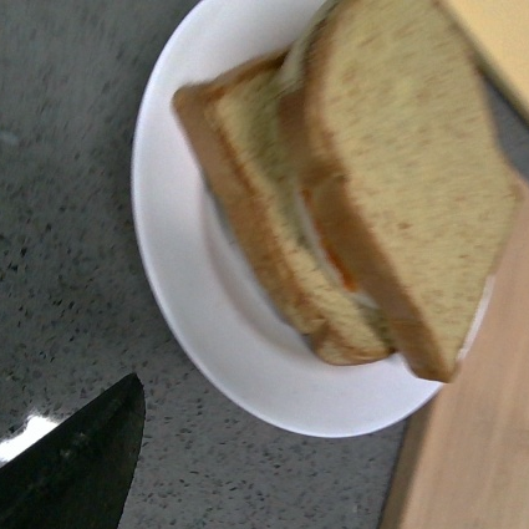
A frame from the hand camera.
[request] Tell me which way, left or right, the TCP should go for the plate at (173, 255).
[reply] left
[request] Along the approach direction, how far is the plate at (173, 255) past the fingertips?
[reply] approximately 0.077 meters
